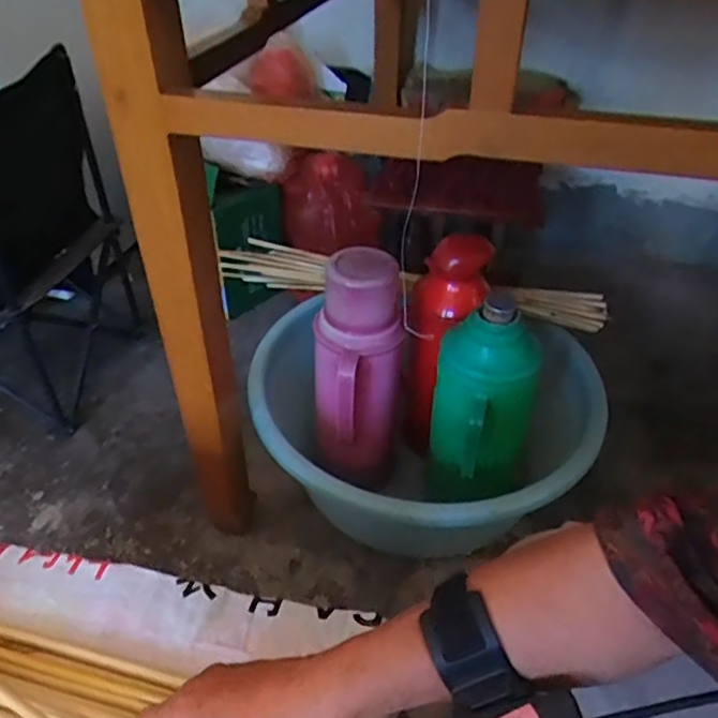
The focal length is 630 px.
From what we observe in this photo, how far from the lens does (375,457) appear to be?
0.854 metres

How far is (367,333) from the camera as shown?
29.59 inches

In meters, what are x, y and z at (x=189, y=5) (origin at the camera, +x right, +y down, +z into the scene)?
(-0.314, -0.652, 1.161)

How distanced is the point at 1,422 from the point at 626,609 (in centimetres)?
102.5

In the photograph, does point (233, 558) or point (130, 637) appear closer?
point (130, 637)

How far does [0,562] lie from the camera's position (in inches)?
20.36

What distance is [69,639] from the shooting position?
0.464 m

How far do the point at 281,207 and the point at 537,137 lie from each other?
2.918ft

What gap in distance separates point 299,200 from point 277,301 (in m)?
0.199

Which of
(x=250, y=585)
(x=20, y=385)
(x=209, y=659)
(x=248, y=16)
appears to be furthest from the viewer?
(x=20, y=385)

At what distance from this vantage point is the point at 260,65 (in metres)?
1.144

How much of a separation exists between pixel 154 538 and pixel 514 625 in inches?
27.08

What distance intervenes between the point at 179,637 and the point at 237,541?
0.415m

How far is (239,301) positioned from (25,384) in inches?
15.82

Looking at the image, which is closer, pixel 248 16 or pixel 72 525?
pixel 248 16

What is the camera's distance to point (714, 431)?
109.0 cm

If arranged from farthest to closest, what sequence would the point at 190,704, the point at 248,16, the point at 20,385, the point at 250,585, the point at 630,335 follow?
the point at 630,335
the point at 20,385
the point at 250,585
the point at 248,16
the point at 190,704

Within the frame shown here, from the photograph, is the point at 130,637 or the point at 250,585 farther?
the point at 250,585

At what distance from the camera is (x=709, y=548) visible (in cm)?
28.8

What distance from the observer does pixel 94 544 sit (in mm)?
874

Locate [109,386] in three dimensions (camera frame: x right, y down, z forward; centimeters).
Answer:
(-44.2, 4.8, 111.4)

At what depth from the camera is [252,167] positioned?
116.6 cm

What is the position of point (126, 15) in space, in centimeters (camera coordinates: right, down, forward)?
(-17.3, -25.6, 46.9)
